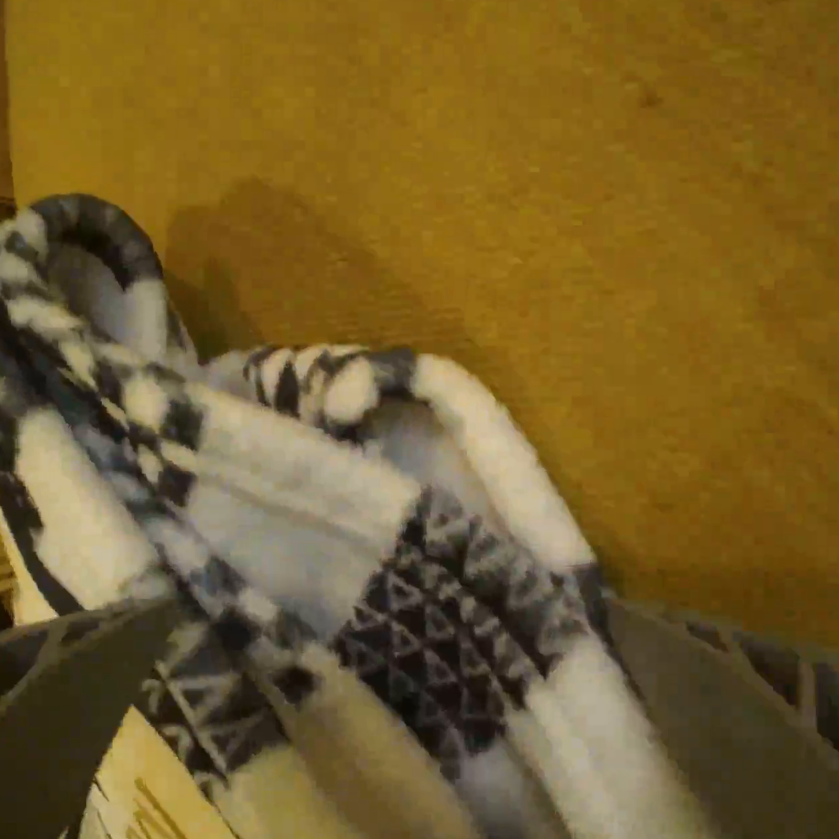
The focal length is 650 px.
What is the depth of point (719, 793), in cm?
7.7
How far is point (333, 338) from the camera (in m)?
0.174
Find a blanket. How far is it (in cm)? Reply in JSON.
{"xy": [397, 698], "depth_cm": 12.8}
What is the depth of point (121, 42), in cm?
21.3
